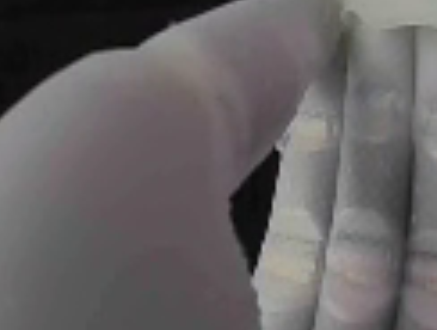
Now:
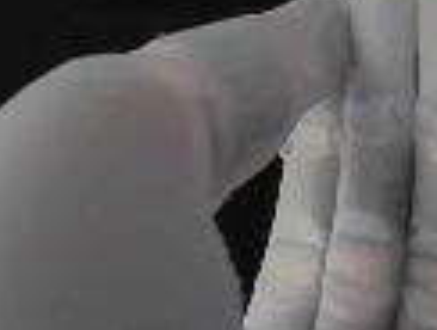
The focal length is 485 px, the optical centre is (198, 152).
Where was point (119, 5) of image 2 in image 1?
[54, 56]
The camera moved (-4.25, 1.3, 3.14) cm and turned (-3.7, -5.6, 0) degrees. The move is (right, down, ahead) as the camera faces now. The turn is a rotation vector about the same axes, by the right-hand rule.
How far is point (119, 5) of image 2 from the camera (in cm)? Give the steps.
Same point in image 1: (54, 56)
Lens distortion: too large to triangulate
Depth by eye ≈ 87.6 cm
